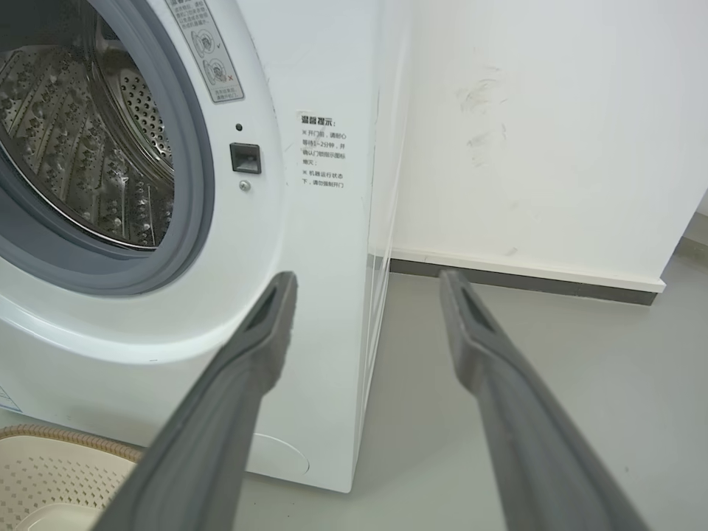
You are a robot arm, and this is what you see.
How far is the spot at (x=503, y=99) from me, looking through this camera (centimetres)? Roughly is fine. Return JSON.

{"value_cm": 72}

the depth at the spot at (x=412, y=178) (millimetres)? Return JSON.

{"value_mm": 845}

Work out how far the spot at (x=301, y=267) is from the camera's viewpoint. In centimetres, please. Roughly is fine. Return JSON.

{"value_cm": 30}

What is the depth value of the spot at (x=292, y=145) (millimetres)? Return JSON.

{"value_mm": 243}

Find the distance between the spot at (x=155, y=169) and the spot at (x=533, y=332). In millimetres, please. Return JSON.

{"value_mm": 891}

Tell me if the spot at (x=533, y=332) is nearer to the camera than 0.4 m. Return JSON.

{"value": false}

